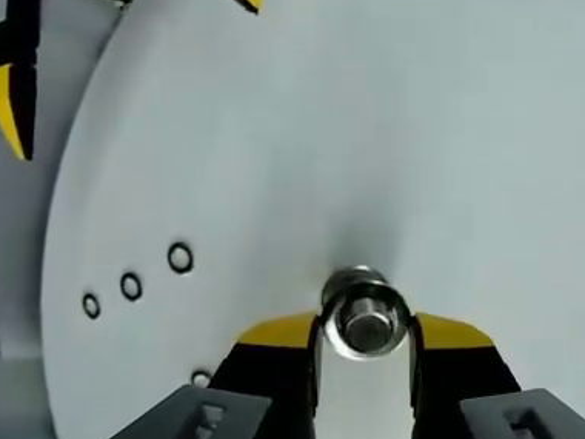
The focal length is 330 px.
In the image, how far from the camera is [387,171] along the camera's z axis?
6.76 inches

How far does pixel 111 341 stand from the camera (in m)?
0.195

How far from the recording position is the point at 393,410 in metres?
0.169

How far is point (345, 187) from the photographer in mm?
175

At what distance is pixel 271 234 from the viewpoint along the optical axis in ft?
0.589

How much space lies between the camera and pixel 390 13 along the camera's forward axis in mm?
172

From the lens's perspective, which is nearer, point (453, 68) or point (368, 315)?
point (368, 315)

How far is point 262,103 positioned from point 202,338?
14.3 cm

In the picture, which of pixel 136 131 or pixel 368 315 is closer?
pixel 368 315

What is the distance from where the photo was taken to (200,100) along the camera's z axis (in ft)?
0.615

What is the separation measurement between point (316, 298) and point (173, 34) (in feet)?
0.644

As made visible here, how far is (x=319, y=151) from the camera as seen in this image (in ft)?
0.580

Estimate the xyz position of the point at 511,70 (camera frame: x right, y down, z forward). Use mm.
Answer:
(141, -95, 161)

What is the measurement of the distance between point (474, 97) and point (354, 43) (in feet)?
0.268

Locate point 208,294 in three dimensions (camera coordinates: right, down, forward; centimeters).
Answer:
(-5.0, 4.4, 18.4)

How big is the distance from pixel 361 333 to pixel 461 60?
16.9 cm

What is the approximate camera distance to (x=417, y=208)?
0.169 meters

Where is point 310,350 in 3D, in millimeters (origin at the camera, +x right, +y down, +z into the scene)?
(4, 37, 86)

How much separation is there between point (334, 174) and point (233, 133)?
0.210 feet

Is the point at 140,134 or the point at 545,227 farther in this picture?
the point at 140,134

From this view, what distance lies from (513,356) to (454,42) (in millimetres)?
208
